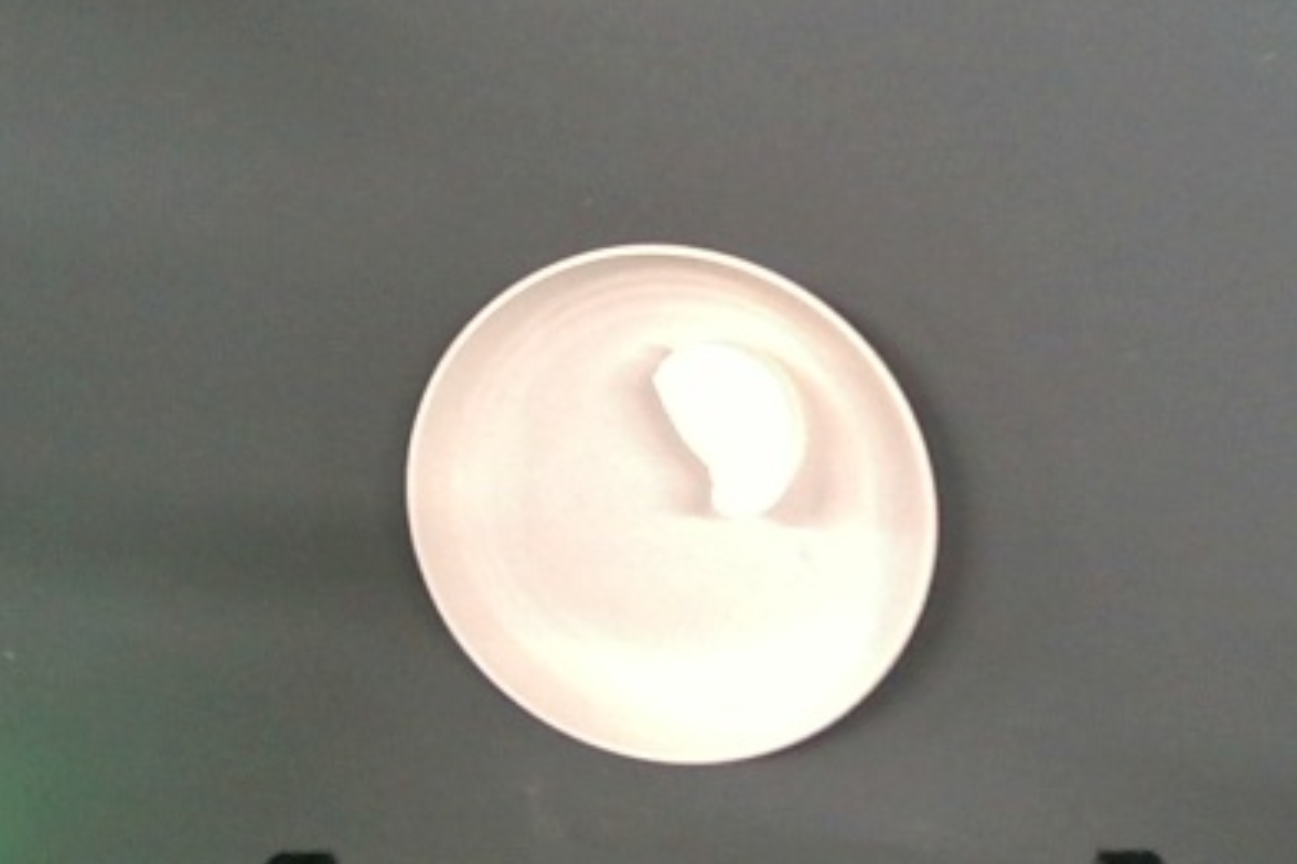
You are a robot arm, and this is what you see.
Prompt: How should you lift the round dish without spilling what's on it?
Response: Grip it securely by the rim and keep it level as you lift it slowly.

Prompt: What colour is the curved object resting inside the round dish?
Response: Bright white

Prompt: How long is the item near (732, 425) please?
Response: 6.3 centimeters

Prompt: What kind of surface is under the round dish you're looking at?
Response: A plain, dark grey surface

Prompt: How broad is the item near (732, 425)?
Response: 4.5 centimeters

